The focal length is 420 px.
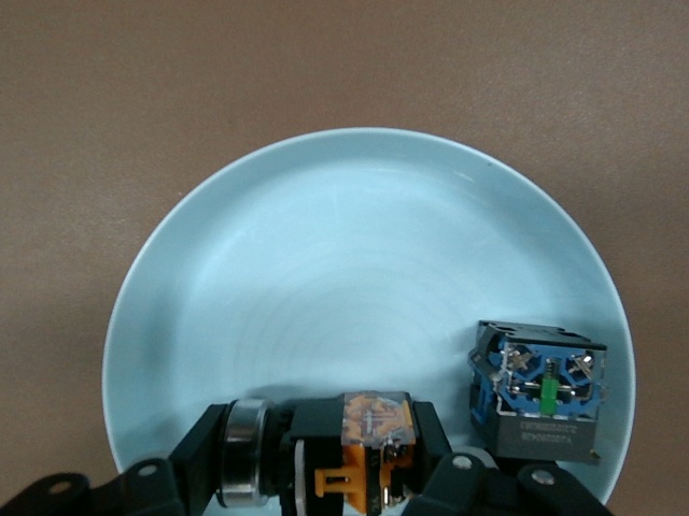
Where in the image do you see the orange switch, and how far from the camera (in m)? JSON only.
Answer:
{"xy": [369, 444], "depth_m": 0.125}

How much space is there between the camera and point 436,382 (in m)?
0.16

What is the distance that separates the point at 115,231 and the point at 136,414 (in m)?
0.07

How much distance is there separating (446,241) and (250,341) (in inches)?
3.28

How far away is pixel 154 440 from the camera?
156 mm

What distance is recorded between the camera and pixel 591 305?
0.479 ft

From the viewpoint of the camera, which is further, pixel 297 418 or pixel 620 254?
pixel 620 254

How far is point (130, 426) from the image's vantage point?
15.2cm

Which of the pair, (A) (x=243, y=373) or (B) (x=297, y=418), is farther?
(A) (x=243, y=373)

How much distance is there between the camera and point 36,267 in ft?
0.54

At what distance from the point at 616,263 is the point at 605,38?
0.08 m

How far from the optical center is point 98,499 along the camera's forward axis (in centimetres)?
10.6

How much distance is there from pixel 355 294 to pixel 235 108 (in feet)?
0.27

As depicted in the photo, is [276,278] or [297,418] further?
[276,278]

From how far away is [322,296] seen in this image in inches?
6.24

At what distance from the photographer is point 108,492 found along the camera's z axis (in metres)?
0.11

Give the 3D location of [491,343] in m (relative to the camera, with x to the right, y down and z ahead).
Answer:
(0.049, 0.027, 0.141)

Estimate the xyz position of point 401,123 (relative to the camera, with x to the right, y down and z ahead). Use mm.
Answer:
(20, -52, 155)
